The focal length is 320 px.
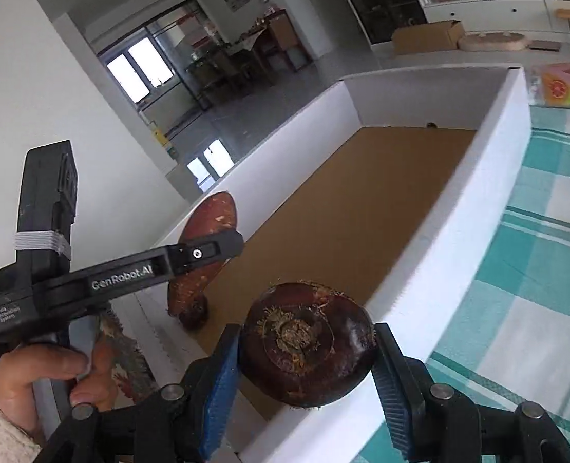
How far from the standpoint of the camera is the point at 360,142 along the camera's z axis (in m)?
0.490

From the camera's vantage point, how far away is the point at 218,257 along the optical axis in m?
0.191

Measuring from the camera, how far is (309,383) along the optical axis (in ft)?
0.313

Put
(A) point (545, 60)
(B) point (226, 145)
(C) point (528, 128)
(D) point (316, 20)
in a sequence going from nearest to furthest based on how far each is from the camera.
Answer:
(C) point (528, 128)
(A) point (545, 60)
(B) point (226, 145)
(D) point (316, 20)

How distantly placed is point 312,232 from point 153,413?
1.076 feet

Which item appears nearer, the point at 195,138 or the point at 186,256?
the point at 186,256

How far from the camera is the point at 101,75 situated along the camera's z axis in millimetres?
2396

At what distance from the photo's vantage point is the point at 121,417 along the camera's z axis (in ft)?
0.220

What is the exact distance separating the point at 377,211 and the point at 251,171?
0.175 metres

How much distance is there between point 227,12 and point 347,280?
5.356 m

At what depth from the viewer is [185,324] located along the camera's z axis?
14.63 inches

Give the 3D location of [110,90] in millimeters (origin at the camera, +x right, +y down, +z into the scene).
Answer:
(-1679, -1368, 2480)

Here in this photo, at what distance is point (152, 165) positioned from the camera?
1814mm

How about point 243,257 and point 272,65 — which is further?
point 272,65

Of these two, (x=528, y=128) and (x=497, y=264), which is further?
(x=528, y=128)

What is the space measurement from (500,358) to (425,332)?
6.7 centimetres

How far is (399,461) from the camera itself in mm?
167

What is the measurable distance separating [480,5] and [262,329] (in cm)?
298.4

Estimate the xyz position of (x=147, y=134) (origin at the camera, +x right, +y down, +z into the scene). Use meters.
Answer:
(-1.351, -0.954, 2.786)

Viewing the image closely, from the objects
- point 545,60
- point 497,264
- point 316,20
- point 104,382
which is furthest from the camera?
point 316,20

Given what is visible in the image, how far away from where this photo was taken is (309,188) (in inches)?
18.09

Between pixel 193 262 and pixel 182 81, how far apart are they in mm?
5355

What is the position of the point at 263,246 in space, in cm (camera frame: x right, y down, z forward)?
(-2.8, 2.0, 41.4)
